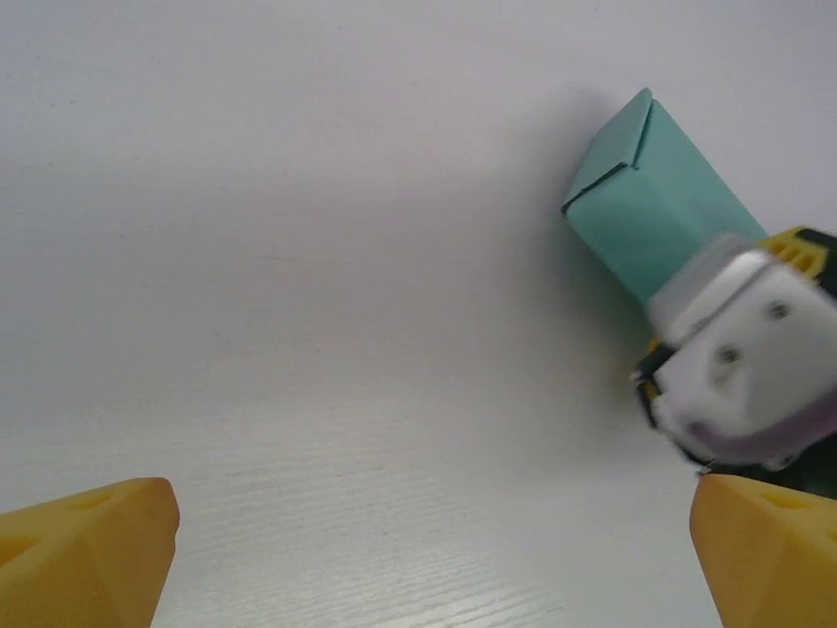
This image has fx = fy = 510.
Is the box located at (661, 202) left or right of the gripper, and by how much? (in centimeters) right by 11.3 cm
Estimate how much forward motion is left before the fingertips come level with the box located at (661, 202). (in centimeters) 17.5 cm
